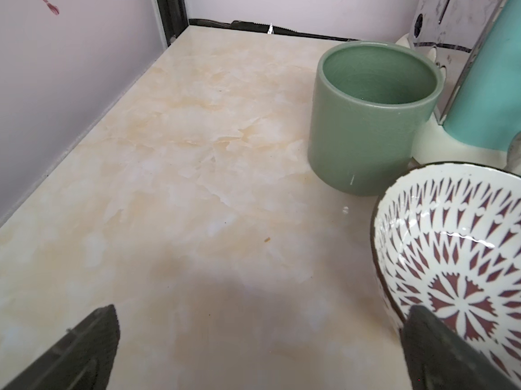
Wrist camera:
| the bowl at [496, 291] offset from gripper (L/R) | 126 millimetres right |
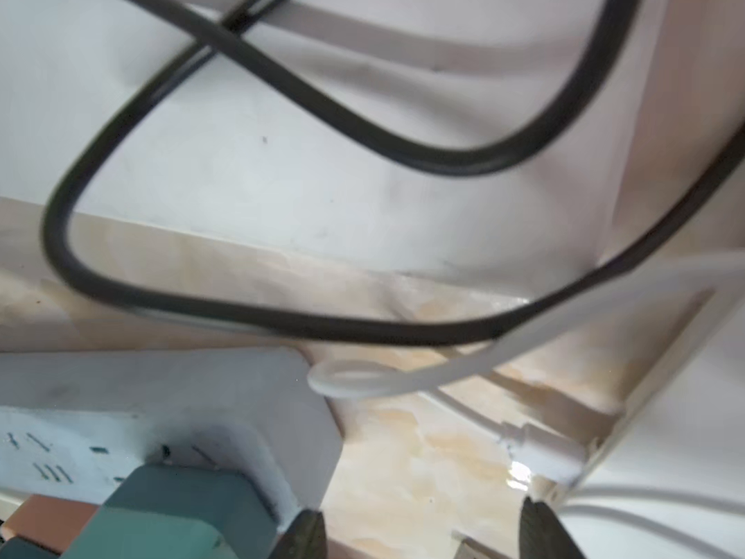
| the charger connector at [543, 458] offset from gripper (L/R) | 29 millimetres right |
